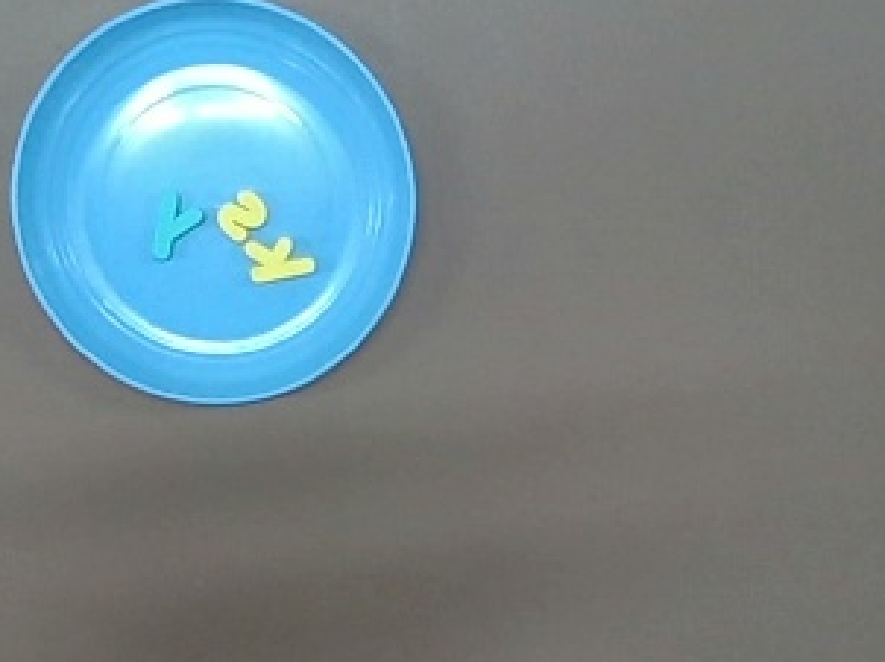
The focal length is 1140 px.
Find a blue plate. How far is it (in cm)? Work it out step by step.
Position in the image: (215, 203)
Opposite edges: (13, 199), (414, 199)
Size in pixels = 414 - 13 = 401 px
Physical size ~ 19.7 cm
Distance from the camera = focal length * physical size / size in pixels = 1140 * 19.7 / 401 = 56.0 cm
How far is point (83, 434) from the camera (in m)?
0.602
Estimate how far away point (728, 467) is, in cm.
61.8
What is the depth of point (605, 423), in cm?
61.0
